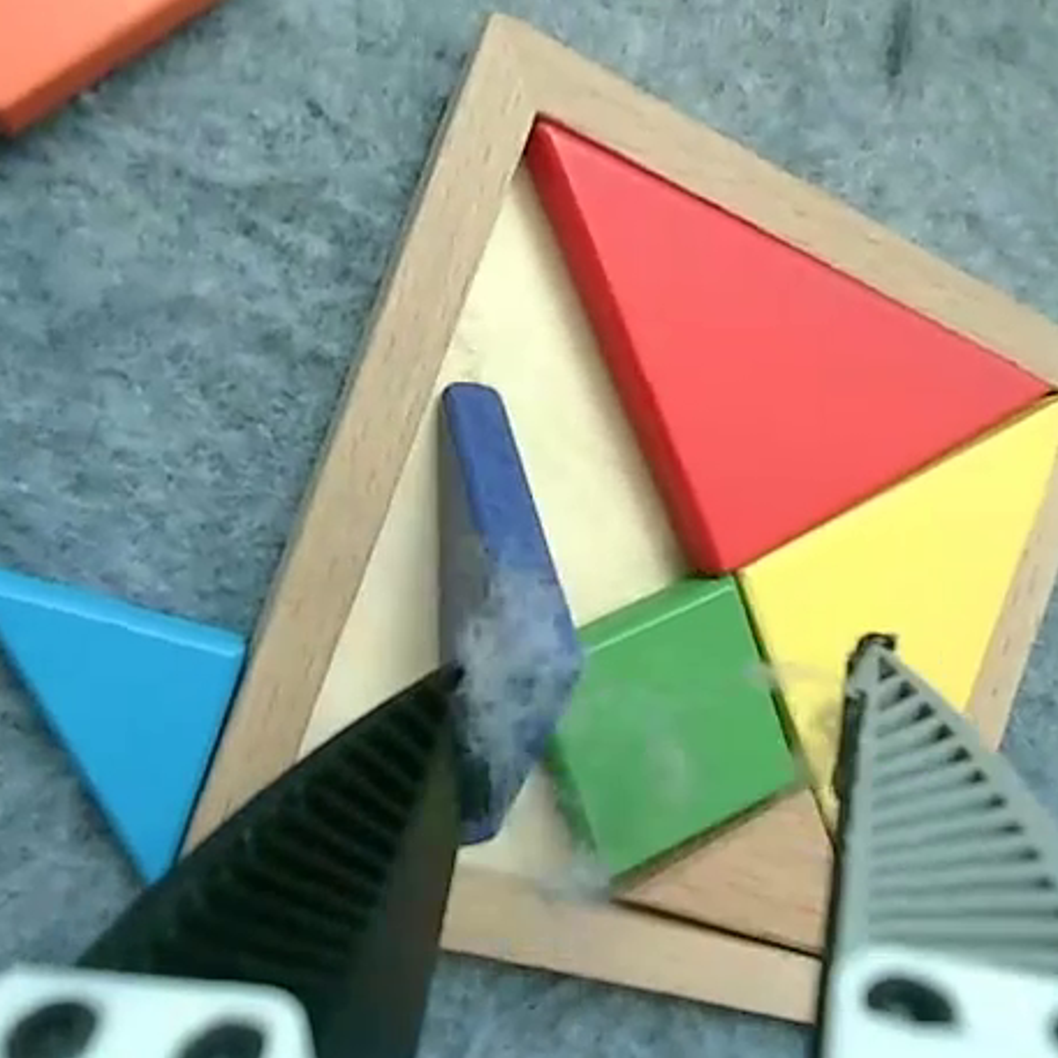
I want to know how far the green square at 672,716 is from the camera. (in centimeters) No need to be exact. Around 16cm
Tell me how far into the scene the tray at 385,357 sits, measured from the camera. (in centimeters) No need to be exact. Around 14cm
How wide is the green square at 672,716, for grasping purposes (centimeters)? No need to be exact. Around 4cm
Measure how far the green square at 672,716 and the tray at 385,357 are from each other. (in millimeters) Around 67mm
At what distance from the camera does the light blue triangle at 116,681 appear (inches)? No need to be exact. Around 5in
